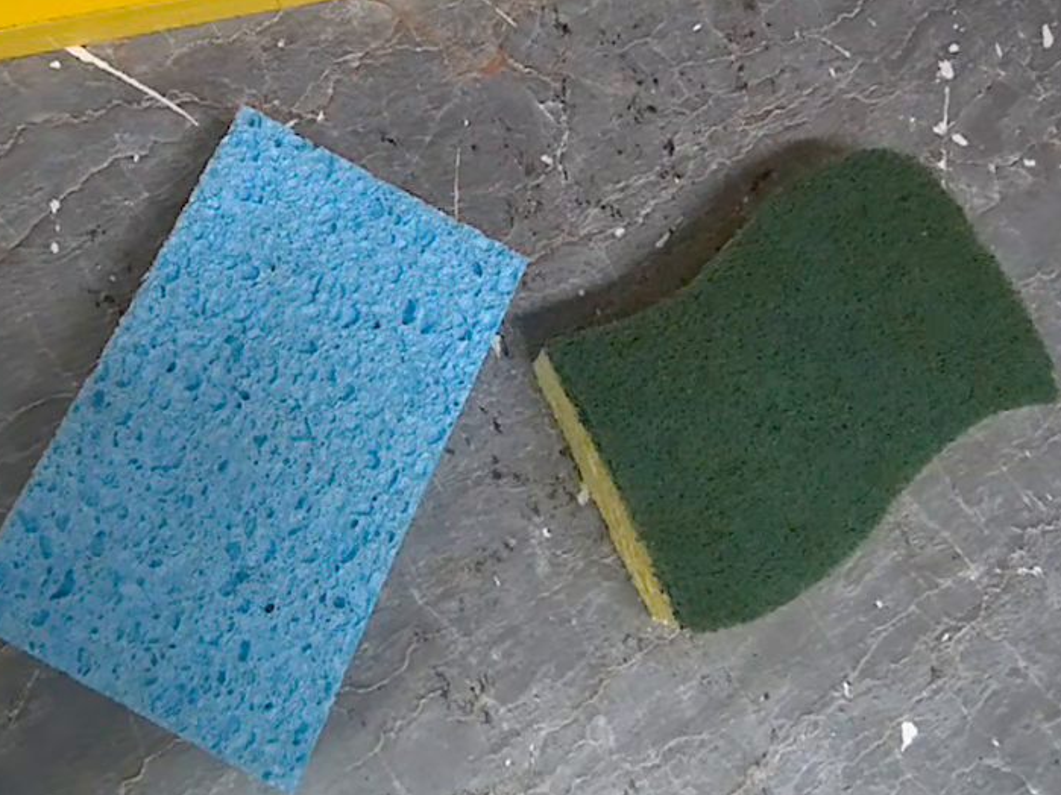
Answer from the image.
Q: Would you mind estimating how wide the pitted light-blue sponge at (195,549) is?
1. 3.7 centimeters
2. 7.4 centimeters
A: 2. 7.4 centimeters
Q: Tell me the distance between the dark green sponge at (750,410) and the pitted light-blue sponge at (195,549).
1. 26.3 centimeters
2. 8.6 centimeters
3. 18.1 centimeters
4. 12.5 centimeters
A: 4. 12.5 centimeters
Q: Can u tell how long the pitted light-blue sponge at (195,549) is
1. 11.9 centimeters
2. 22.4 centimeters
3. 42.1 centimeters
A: 1. 11.9 centimeters
